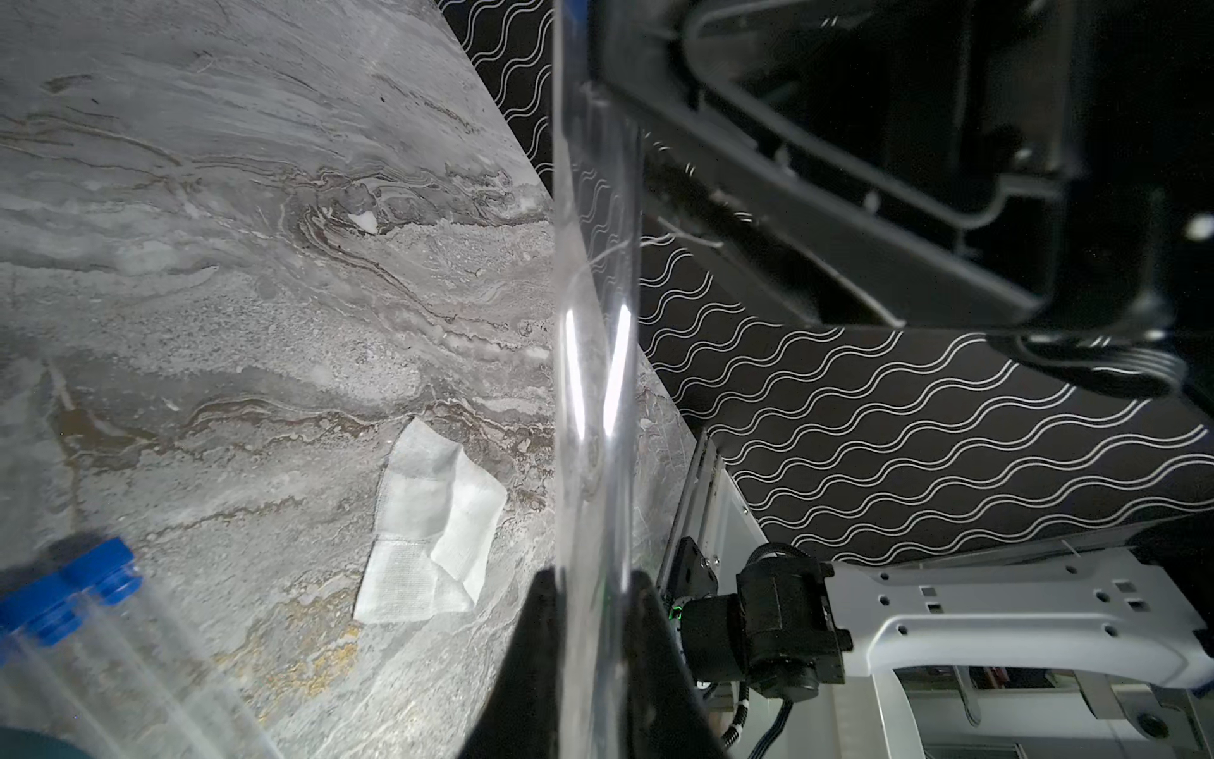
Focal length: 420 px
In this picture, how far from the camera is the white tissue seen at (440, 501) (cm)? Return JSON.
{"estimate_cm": 27.7}
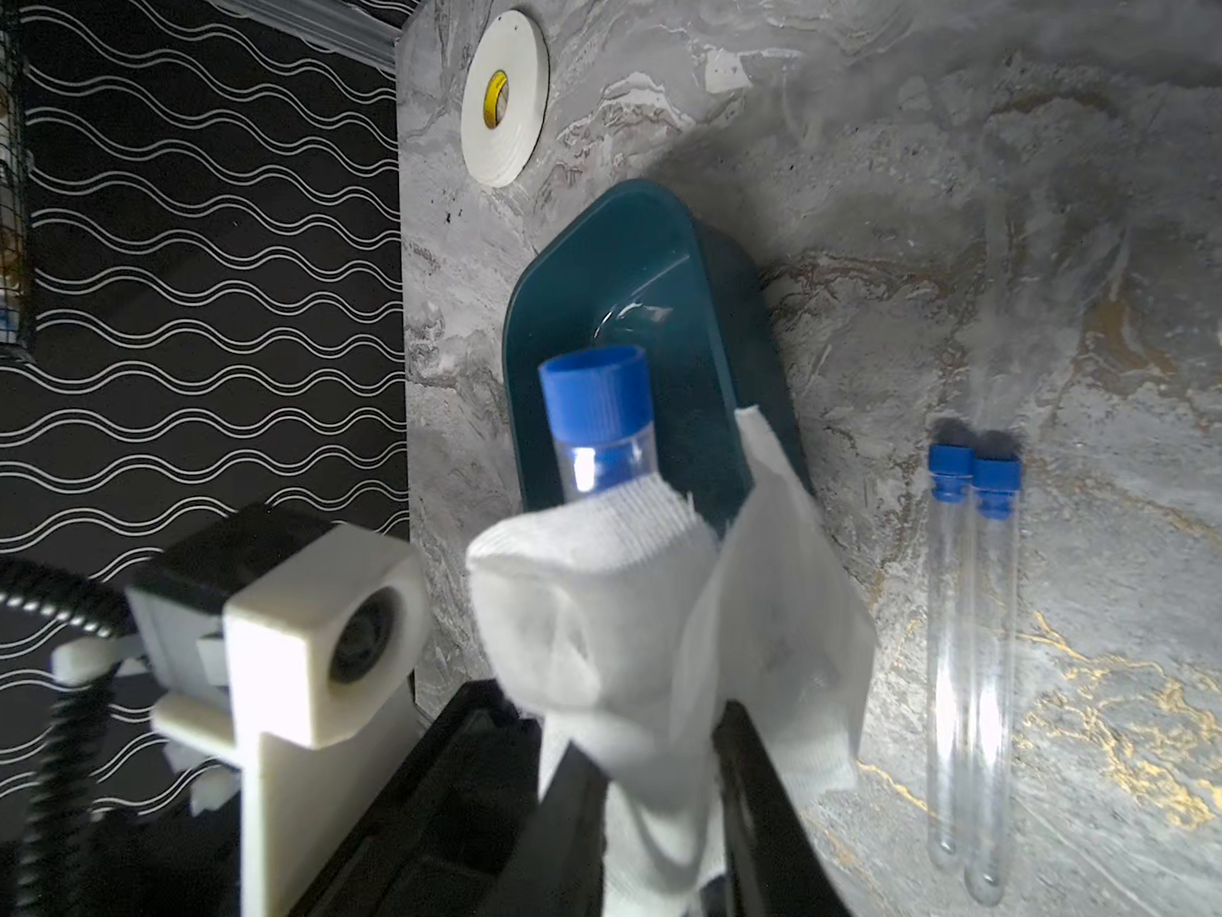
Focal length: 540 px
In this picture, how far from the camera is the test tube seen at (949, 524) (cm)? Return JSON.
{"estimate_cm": 21.5}
